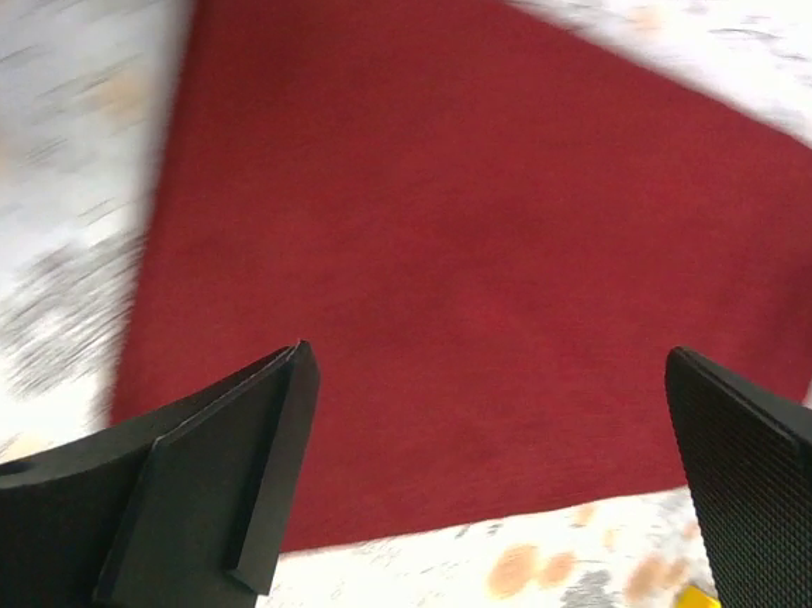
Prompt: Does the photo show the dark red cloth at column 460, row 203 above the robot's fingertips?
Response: Yes.

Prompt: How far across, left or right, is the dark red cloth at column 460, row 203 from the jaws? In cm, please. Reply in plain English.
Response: The lateral offset of the dark red cloth from the gripper fingertips is 1.2cm left.

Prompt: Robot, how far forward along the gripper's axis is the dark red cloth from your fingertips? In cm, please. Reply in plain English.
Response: The axial distance from the jaws to the dark red cloth is 10.4cm.

